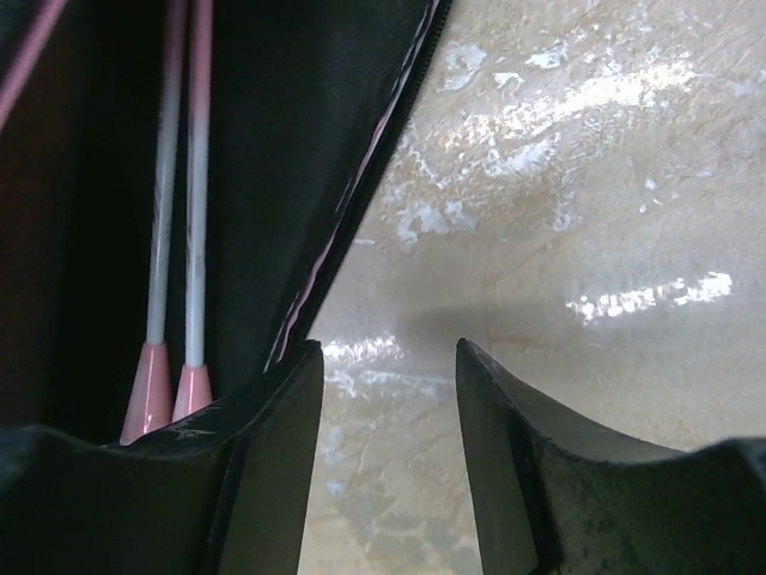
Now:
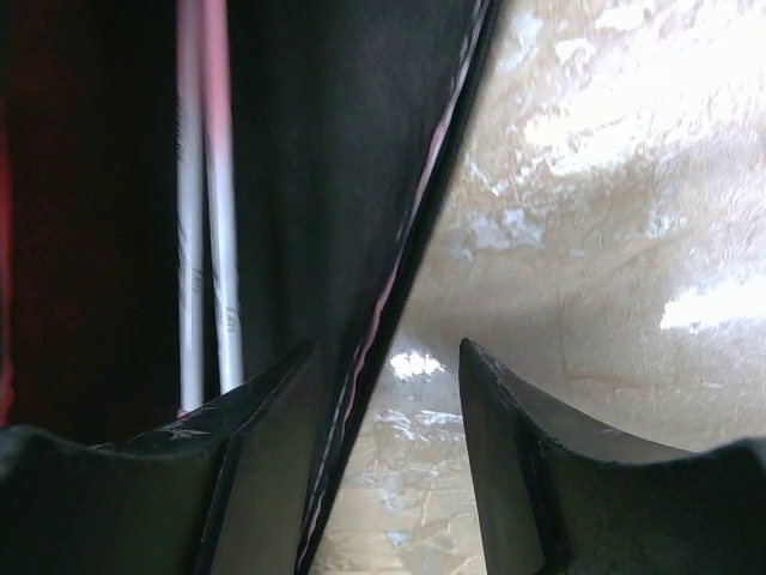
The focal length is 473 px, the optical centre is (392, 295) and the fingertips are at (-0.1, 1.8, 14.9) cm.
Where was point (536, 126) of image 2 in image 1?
[476, 135]
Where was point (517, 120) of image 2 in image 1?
[461, 129]
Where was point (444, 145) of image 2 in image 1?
[385, 134]
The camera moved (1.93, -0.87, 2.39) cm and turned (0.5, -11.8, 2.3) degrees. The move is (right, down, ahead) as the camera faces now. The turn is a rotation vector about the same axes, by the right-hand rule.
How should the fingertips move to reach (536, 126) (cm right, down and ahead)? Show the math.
Same point in image 1: (476, 135)
Lens distortion: small
With the camera's turn undone = (476, 135) rotated by (-0.5, 11.8, -2.3) degrees = (574, 125)
Parallax in x = 574 - 536 = 38 px
Pixels from centre = 574 - 392 = 182 px
Depth = (focal length * move right - pixels from centre * move ahead) / parallax = (473 * 1.93 - 182 * 2.39) / 38 = (912.89 - 434.98) / 38 = 477.91 / 38 = 12.6 cm
Right of the camera = (x - centre x) * depth / focal length = (536 - 392) * 12.6 / 473 = 3.8 cm
Down from the camera = (y - centre y) * depth / focal length = (126 - 295) * 12.6 / 473 = -4.5 cm
From the fingertips = (right, down, depth) - fingertips = (3.8, -4.5, 12.6) - (-0.1, 1.8, 14.9) = (3.9, -6.3, -2.3) cm
Between the fingers? no
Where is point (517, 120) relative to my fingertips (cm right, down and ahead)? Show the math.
Same point in image 1: (461, 129)
Lens distortion: small
With the camera's turn undone = (461, 129) rotated by (-0.5, 11.8, -2.3) degrees = (557, 120)
Parallax in x = 557 - 517 = 40 px
Pixels from centre = 557 - 392 = 165 px
Depth = (focal length * move right - pixels from centre * move ahead) / parallax = (473 * 1.93 - 165 * 2.39) / 40 = (912.89 - 394.35) / 40 = 518.54 / 40 = 13.0 cm
Right of the camera = (x - centre x) * depth / focal length = (517 - 392) * 13.0 / 473 = 3.4 cm
Down from the camera = (y - centre y) * depth / focal length = (120 - 295) * 13.0 / 473 = -4.8 cm
From the fingertips = (right, down, depth) - fingertips = (3.4, -4.8, 13.0) - (-0.1, 1.8, 14.9) = (3.5, -6.6, -1.9) cm
Between the fingers? no
